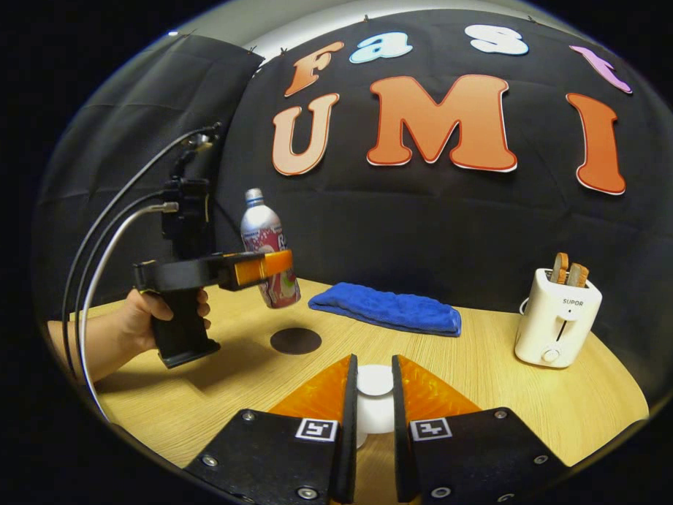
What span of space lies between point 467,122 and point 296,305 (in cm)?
67.7

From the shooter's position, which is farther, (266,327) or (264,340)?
(266,327)

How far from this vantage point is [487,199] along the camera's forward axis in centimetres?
43.8

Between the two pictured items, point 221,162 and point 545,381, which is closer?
point 545,381

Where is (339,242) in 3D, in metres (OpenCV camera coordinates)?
(0.008, -0.035, 0.708)

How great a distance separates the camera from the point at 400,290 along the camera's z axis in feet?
2.070

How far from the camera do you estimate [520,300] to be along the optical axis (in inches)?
17.47

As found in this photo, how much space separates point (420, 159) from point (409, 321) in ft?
1.432

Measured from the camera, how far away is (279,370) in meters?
0.320

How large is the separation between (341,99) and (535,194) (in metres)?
0.645

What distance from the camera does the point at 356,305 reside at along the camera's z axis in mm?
519

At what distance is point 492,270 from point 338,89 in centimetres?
78.7

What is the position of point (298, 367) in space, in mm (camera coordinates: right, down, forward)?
(-68, 209, 332)

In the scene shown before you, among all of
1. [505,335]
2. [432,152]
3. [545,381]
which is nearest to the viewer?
[545,381]

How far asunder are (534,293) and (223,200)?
47.31 inches

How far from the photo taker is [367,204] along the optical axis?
2.070ft

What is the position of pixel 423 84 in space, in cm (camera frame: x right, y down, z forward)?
(20.8, -52.1, 44.2)

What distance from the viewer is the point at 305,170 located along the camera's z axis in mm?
736

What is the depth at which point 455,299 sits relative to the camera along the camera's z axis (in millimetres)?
547

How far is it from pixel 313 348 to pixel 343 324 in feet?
0.397

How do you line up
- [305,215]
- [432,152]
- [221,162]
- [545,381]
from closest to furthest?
[545,381], [432,152], [305,215], [221,162]

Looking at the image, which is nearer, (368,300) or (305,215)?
(368,300)

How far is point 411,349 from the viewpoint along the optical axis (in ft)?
1.248
